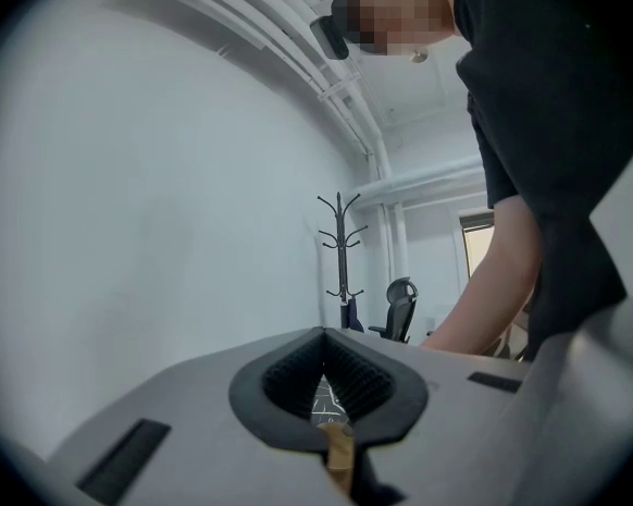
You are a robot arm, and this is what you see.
1. How far does pixel (442, 233) lie from the point of view of this shot? Measure in centimetres. Roughly is fine.
156 centimetres
2. How far does pixel (411, 318) lie from the point of view of this shot? Measure in centimetres. Roughly is fine.
120 centimetres
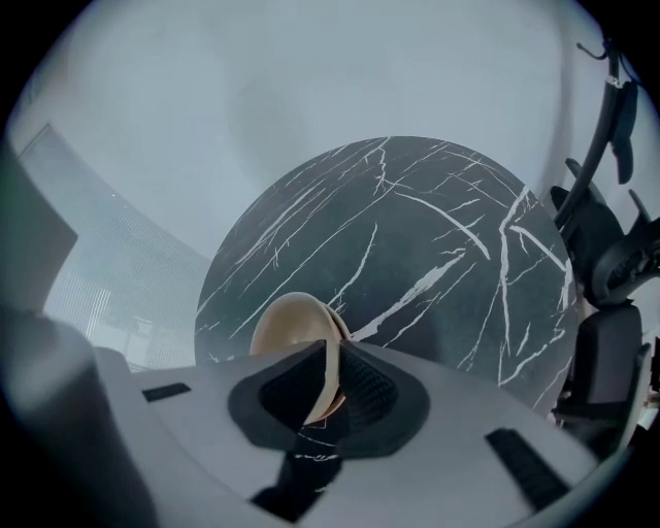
3. How far does pixel (401, 218) lie from the point of view of this shot? Measure in centimetres. Roughly is fine.
22 centimetres
4. How far does pixel (242, 322) lie from the point of view of this shot? Measure in centimetres. Roughly is fine.
25 centimetres
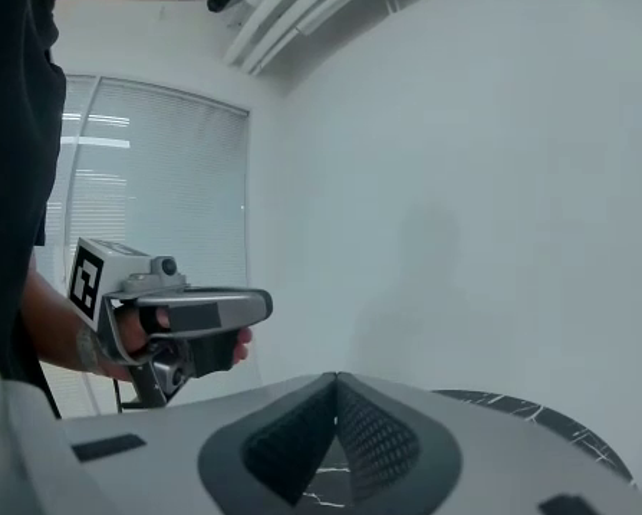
5. How far does pixel (470, 180) lie from the point of view of this shot? Measure in centimetres. Roughly is fine.
70 centimetres
6. How far does pixel (510, 317) lie from the point of view of this shot? Measure in centimetres. Roughly is fine.
59 centimetres
